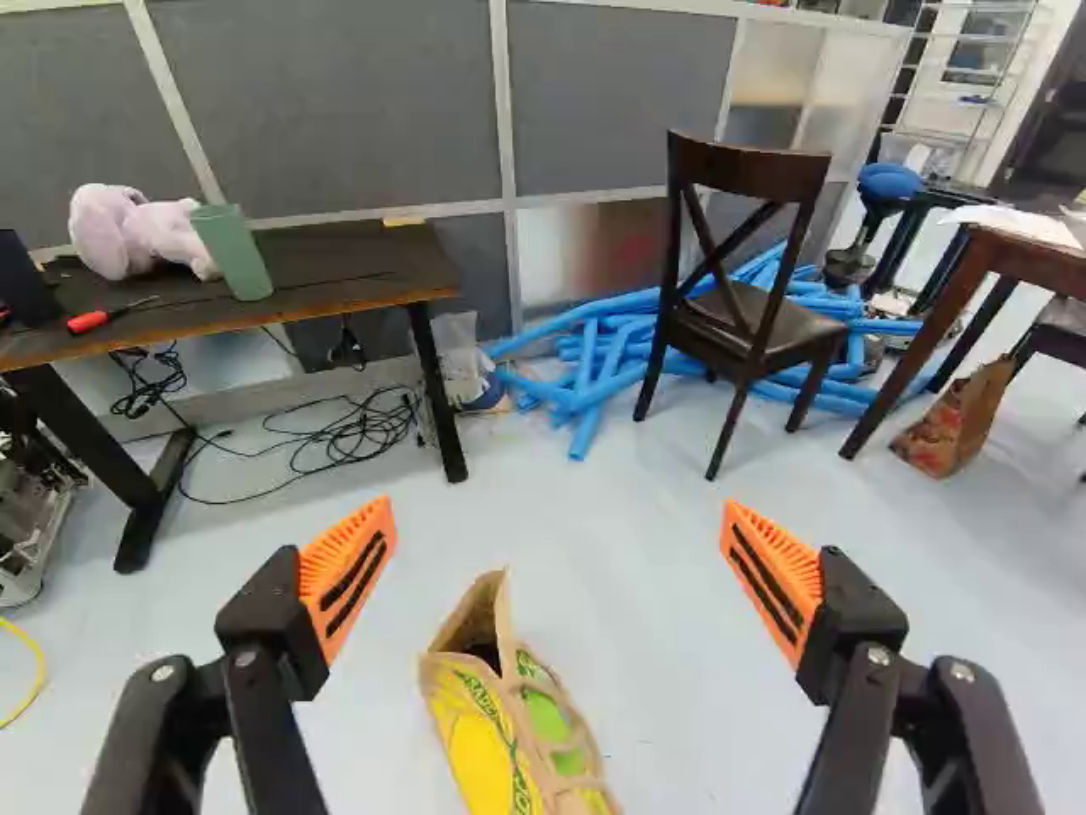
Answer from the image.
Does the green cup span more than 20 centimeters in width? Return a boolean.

false

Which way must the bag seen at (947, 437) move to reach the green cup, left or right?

left

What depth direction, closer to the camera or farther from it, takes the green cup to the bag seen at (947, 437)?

farther

